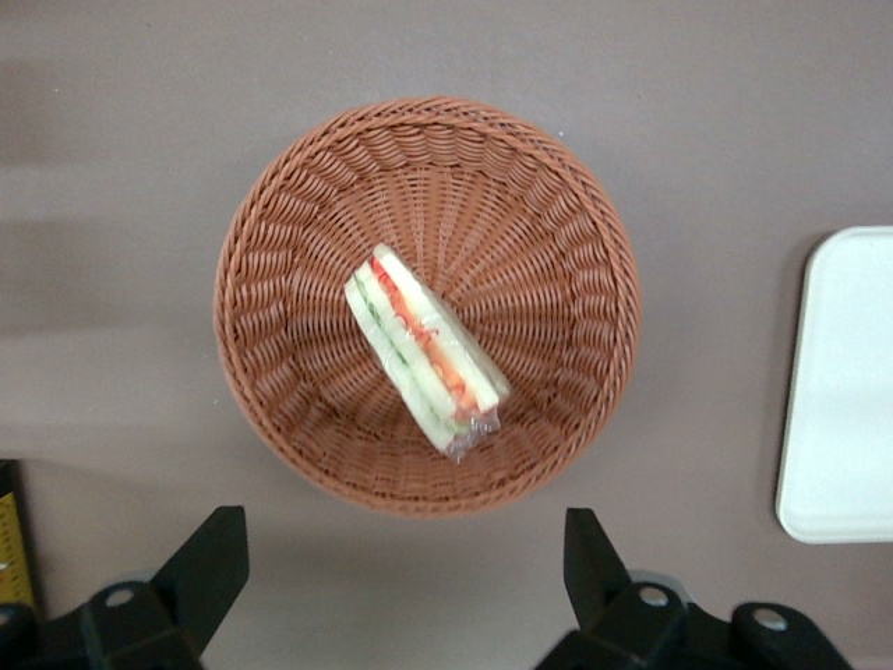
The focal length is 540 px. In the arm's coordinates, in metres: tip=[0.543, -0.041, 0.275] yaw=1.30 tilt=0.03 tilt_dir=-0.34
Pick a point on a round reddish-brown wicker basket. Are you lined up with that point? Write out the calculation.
Round reddish-brown wicker basket: at (279, 211)
Where the gripper would land: (429, 375)
Offset right in the picture ≈ -0.102 m
Offset up in the picture ≈ 0.099 m
Picture right, in the arm's axes = (cos(yaw), sin(yaw)) = (cos(1.30), sin(1.30)) = (0.267, 0.964)
Picture up, in the arm's axes = (-sin(yaw), cos(yaw)) = (-0.964, 0.267)
Move = offset right × picture right + offset up × picture up = -0.102 × (0.267, 0.964) + 0.099 × (-0.964, 0.267) = (-0.123, -0.072) m
New position = tip + move = (0.543, -0.041) + (-0.123, -0.072) = (0.420, -0.113) m
Distance to move = √((-0.123)² + (-0.072)²) = 0.143 m
Lined up (within 0.02 m)? 0.143 ≥ 0.02, so no
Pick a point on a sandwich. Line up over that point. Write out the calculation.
Sandwich: at (423, 349)
Where the gripper would land: (429, 375)
Offset right in the picture ≈ -0.004 m
Offset up in the picture ≈ 0.013 m
Picture right, in the arm's axes = (cos(yaw), sin(yaw)) = (cos(1.30), sin(1.30)) = (0.267, 0.964)
Picture up, in the arm's axes = (-sin(yaw), cos(yaw)) = (-0.964, 0.267)
Move = offset right × picture right + offset up × picture up = -0.004 × (0.267, 0.964) + 0.013 × (-0.964, 0.267) = (-0.014, 0.000) m
New position = tip + move = (0.543, -0.041) + (-0.014, 0.000) = (0.529, -0.041) m
Distance to move = √((-0.014)² + 0.000²) = 0.014 m
Already lined up (within 0.02 m)? 0.014 < 0.02, so yes
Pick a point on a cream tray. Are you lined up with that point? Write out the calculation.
Cream tray: at (843, 391)
Where the gripper would land: (429, 375)
Offset right in the picture ≈ 0.336 m
Offset up in the picture ≈ -0.046 m
Picture right, in the arm's axes = (cos(yaw), sin(yaw)) = (cos(1.30), sin(1.30)) = (0.267, 0.964)
Picture up, in the arm's axes = (-sin(yaw), cos(yaw)) = (-0.964, 0.267)
Move = offset right × picture right + offset up × picture up = 0.336 × (0.267, 0.964) + (-0.046) × (-0.964, 0.267) = (0.134, 0.312) m
New position = tip + move = (0.543, -0.041) + (0.134, 0.312) = (0.677, 0.271) m
Distance to move = √(0.134² + 0.312²) = 0.340 m
Lined up (within 0.02 m)? 0.340 ≥ 0.02, so no
